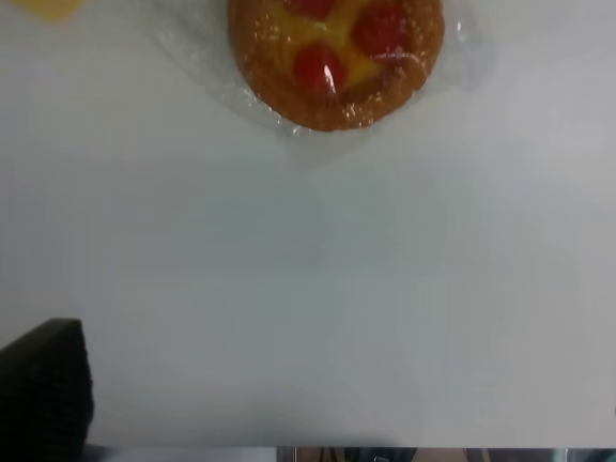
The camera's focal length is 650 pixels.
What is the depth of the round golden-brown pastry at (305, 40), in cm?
21.8
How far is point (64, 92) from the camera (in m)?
0.25
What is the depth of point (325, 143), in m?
0.26
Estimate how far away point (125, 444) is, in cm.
32.7
